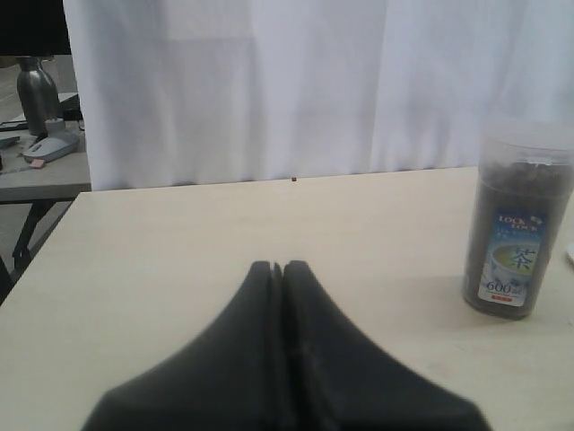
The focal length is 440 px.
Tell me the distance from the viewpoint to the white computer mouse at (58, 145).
88.7 centimetres.

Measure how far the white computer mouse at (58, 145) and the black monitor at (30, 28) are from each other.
21.8 centimetres.

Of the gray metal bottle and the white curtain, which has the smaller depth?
The white curtain.

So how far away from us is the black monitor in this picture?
82.1 centimetres.

